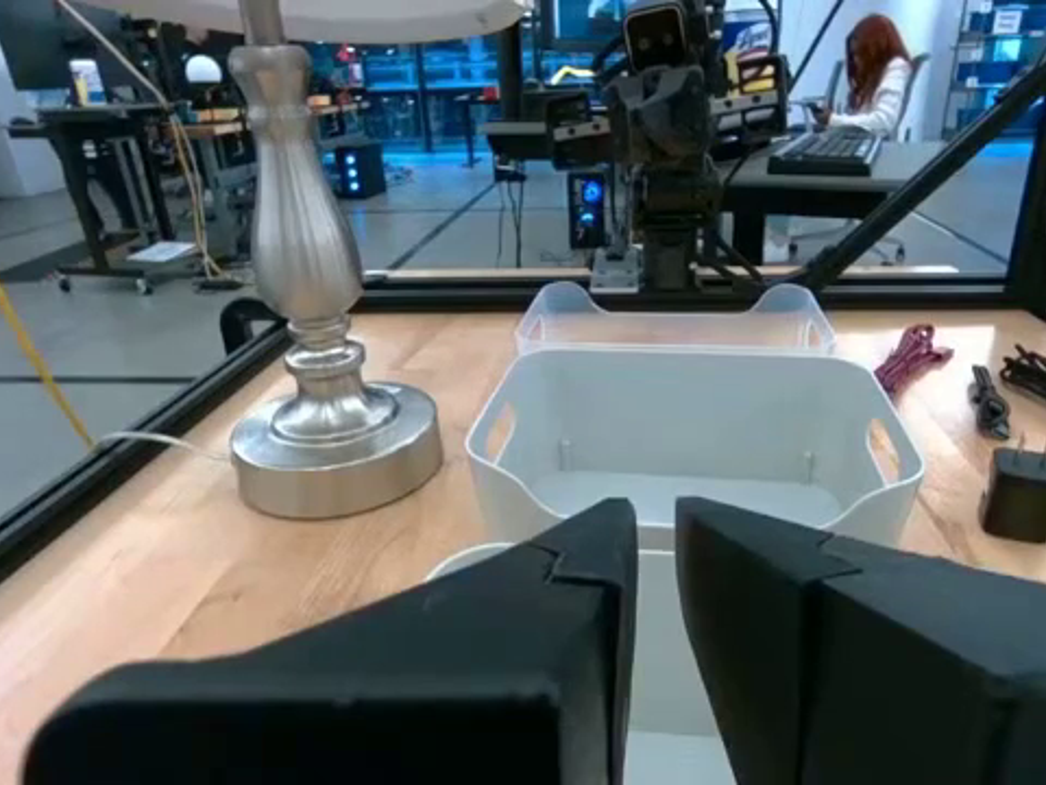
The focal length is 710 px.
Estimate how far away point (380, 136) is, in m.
4.873
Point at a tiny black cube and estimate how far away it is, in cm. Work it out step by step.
Pixel: (1027, 482)
Endpoints: (1012, 539), (1034, 453)
Apparent span = sqrt((1034 - 1012)^2 + (539 - 453)^2) = 89 px
Physical span: about 4.8 cm
Distance = focal length * physical span / apparent span = 710 * 4.8 / 89 = 38.3 cm
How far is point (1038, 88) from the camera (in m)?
0.655
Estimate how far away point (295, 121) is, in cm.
38.0
